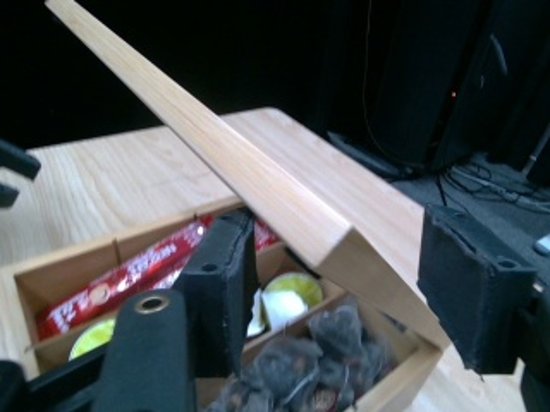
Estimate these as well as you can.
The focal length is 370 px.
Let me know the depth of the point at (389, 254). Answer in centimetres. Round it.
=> 43 cm
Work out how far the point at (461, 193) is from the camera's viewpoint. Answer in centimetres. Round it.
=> 175 cm
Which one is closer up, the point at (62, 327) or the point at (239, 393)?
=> The point at (239, 393)
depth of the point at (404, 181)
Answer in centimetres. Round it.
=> 178 cm
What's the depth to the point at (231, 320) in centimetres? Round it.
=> 7 cm
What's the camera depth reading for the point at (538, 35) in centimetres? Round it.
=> 159 cm
